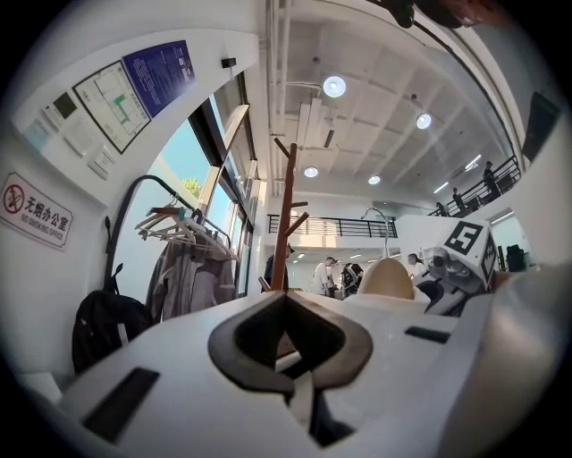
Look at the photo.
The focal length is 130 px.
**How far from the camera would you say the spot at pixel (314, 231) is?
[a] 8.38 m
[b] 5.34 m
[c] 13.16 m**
[b] 5.34 m

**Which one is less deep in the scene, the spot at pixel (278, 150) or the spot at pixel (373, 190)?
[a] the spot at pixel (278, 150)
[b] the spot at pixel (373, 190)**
[a] the spot at pixel (278, 150)

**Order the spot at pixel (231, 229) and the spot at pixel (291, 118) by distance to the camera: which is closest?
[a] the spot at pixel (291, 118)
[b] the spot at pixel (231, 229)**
[b] the spot at pixel (231, 229)

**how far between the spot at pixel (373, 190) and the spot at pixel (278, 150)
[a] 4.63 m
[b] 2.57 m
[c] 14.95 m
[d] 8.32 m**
[a] 4.63 m

